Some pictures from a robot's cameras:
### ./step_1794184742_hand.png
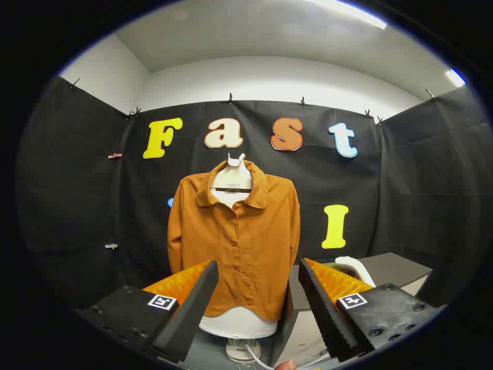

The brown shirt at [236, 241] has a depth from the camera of 18.9 inches.
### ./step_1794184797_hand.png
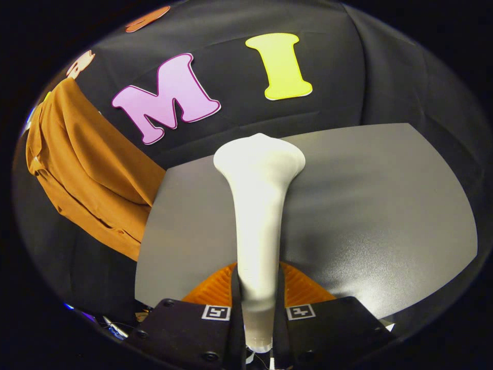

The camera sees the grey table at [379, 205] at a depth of 5.6 inches.
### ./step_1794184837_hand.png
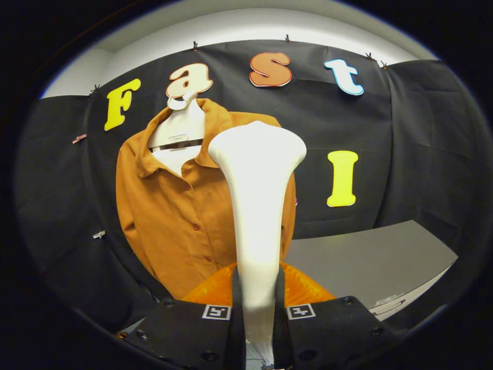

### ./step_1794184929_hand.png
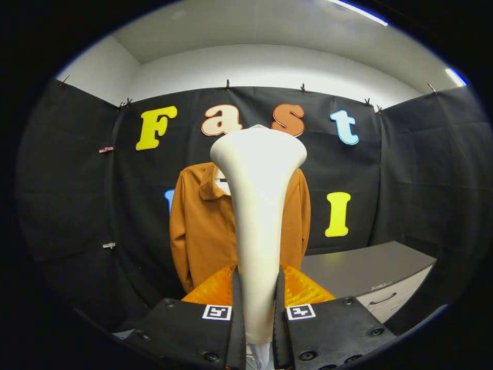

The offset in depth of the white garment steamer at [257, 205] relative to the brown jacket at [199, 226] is -13.6 inches.
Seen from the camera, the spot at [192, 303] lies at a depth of 2.5 inches.
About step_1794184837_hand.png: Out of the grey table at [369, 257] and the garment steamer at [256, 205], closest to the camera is the garment steamer.
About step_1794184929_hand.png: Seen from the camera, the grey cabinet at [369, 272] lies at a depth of 14.1 inches.
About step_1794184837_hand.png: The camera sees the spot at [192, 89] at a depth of 24.1 inches.
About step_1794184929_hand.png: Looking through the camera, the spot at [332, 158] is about 35.1 inches away.
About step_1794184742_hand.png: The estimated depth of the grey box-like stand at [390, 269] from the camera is 14.1 inches.
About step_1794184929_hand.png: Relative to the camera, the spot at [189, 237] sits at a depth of 17.9 inches.
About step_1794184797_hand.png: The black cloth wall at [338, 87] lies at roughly 17.5 inches from the camera.
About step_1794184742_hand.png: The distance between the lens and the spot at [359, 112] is 38.6 inches.
